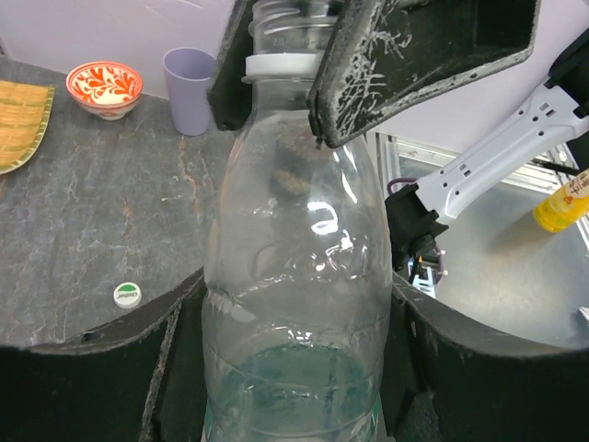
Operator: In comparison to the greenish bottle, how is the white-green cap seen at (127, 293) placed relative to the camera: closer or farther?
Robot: farther
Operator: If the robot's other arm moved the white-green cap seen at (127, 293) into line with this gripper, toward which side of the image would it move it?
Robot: right
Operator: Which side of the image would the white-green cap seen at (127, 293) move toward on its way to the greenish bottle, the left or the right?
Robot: right
